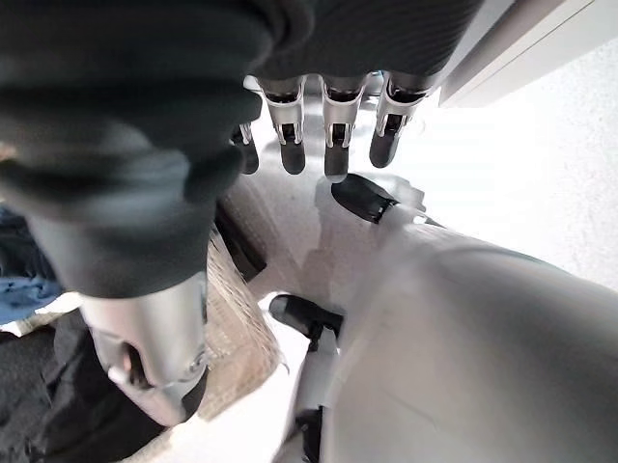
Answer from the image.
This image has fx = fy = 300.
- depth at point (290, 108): 14.3 centimetres
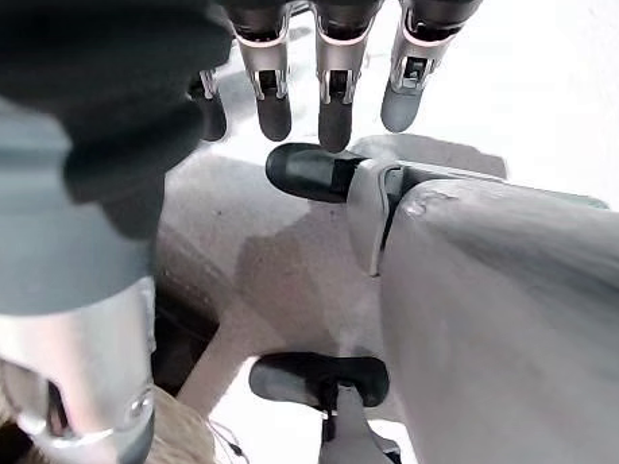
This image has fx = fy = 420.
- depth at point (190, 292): 57.3 centimetres
